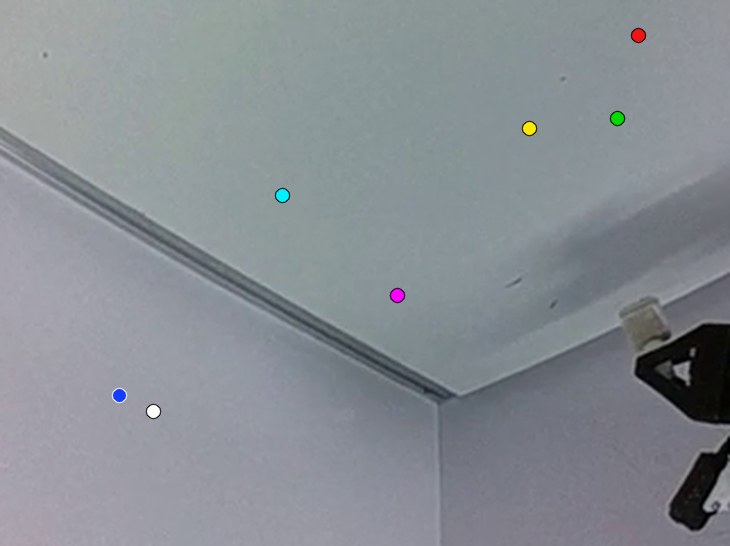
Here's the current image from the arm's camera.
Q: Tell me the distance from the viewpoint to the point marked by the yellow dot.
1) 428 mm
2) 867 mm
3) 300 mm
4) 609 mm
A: 4
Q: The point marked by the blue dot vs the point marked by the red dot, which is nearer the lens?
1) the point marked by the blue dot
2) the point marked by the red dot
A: 2
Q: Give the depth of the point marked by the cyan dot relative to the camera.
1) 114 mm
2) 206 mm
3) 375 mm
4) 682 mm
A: 4
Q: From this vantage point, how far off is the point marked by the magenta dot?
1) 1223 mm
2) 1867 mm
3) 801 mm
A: 3
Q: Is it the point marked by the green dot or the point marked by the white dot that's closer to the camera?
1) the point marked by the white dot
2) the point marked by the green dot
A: 2
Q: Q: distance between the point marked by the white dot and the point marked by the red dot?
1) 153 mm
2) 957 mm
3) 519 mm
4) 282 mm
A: 3
